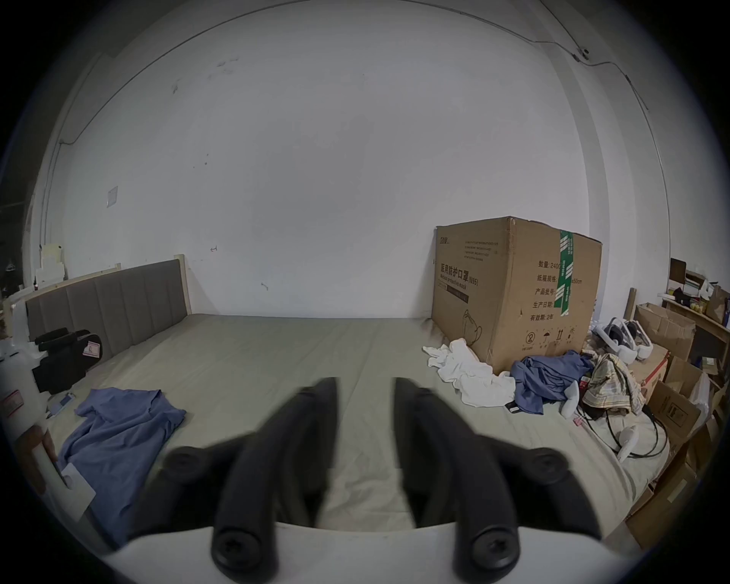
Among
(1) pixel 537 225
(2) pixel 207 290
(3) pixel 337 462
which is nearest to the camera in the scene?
(3) pixel 337 462

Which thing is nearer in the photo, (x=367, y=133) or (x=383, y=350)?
(x=383, y=350)

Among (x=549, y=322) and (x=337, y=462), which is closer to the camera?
(x=337, y=462)

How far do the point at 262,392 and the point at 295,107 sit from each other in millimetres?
1387

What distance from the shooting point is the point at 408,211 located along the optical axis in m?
1.05

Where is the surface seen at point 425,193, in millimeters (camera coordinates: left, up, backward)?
(-321, 522, -1032)

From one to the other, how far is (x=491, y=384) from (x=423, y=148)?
3.718 ft

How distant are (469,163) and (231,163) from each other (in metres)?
1.36

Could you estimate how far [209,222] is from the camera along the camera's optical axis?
1027mm

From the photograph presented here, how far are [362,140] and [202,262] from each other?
1.17m

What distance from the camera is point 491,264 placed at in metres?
0.58

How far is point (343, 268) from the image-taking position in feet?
3.66

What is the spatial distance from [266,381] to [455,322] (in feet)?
2.44

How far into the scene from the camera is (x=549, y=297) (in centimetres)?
51.8

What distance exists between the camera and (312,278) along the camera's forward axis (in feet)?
3.68

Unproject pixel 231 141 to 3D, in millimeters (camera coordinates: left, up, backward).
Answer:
(791, 900, -915)

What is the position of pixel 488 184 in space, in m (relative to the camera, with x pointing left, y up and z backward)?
(-0.712, 0.621, -1.015)

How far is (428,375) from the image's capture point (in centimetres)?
62.6

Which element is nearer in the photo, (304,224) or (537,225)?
(537,225)

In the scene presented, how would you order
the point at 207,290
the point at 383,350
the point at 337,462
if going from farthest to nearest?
the point at 207,290, the point at 383,350, the point at 337,462

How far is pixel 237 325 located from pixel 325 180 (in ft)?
2.85

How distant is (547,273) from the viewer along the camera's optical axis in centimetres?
50.1

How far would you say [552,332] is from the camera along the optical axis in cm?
54.6
